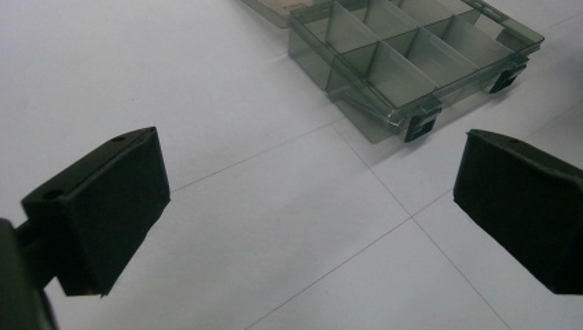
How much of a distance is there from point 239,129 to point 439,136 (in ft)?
0.530

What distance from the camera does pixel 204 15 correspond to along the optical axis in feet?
0.999

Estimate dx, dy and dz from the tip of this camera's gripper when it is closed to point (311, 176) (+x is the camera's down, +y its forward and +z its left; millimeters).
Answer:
(13, 102, -9)

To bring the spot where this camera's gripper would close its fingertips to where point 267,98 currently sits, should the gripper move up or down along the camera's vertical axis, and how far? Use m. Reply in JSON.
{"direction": "up", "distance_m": 0.051}

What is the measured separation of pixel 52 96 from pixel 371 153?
0.245 meters

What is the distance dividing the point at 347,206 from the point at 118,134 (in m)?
0.168

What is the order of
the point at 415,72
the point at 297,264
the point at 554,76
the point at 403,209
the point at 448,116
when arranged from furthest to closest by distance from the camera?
1. the point at 554,76
2. the point at 448,116
3. the point at 415,72
4. the point at 403,209
5. the point at 297,264

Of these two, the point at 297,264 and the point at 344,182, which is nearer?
the point at 297,264

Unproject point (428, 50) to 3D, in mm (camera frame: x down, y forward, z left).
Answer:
(-101, 261, -120)

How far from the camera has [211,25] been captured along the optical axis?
11.69 inches

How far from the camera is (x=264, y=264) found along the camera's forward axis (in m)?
0.173

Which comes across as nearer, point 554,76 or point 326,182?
point 326,182

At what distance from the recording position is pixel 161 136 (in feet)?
0.704

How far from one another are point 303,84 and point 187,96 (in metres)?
0.098

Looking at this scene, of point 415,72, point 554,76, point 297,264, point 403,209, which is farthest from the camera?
point 554,76

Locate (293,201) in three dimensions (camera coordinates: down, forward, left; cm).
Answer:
(2.4, 19.8, -0.1)

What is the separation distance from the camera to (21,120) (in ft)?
0.684

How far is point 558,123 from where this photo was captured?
270mm

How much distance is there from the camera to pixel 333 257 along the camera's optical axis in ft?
0.588

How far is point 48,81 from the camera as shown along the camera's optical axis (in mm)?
231

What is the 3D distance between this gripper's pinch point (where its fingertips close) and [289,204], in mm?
93

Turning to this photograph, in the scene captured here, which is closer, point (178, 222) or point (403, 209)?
point (178, 222)

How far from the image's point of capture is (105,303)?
6.00 inches

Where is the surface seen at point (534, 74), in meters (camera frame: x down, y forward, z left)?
(-0.094, 0.309, -0.253)

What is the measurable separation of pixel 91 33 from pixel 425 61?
304 millimetres

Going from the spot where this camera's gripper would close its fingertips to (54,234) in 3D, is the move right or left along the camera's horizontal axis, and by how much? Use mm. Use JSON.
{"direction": "left", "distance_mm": 50}

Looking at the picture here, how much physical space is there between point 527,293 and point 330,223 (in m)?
0.125
